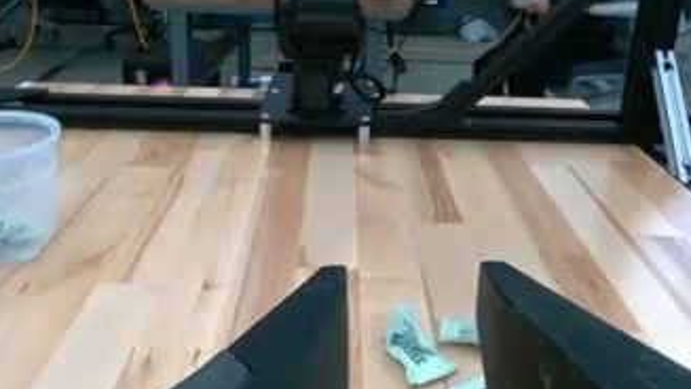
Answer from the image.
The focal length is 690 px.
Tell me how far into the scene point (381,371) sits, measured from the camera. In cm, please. 38.8cm
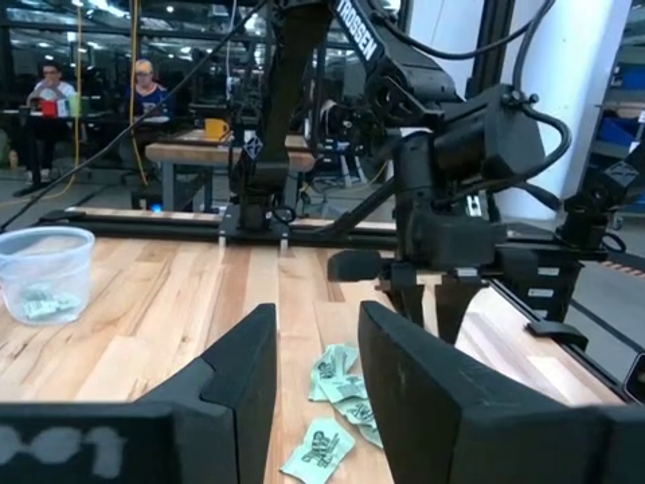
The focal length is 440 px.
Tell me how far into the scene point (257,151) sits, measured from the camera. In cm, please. 70.2cm
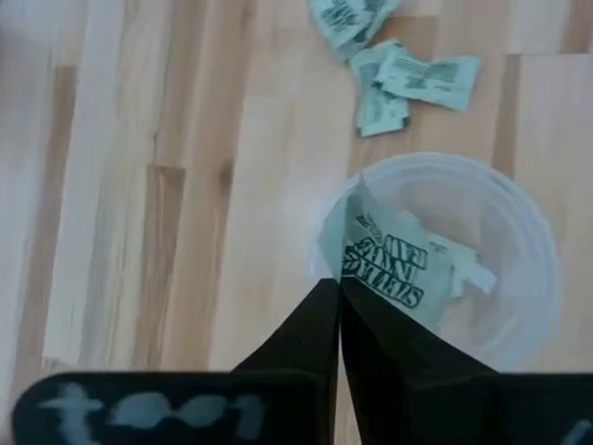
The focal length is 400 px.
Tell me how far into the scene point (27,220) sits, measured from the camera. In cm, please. 38.6cm
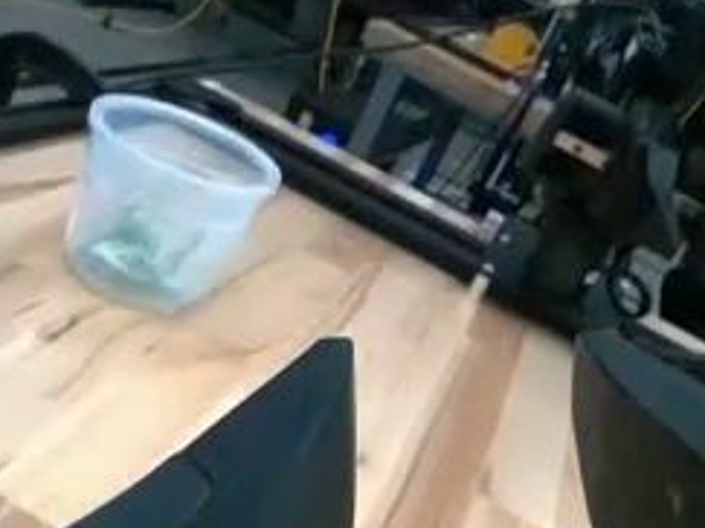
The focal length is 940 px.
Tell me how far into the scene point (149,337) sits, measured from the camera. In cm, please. 48.3cm
